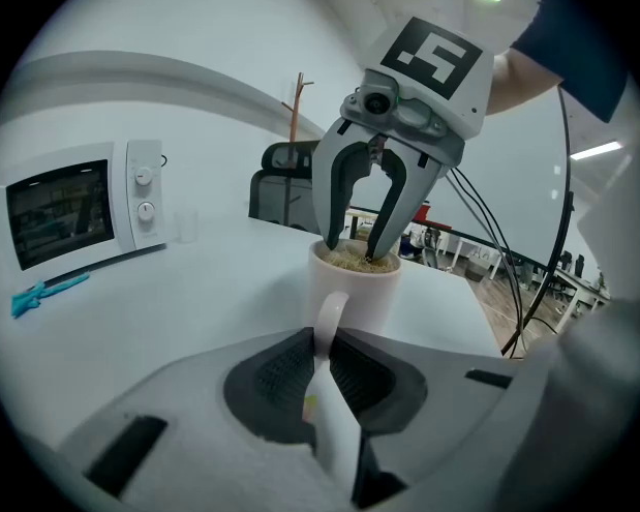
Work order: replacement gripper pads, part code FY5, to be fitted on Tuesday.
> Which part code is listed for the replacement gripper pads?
FY5
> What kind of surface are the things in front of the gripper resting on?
A white tabletop
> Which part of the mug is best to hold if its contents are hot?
Handle
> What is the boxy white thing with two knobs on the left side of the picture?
It is a microwave oven.
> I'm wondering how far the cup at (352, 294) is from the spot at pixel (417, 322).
I get 140 millimeters.
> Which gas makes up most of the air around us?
Nitrogen
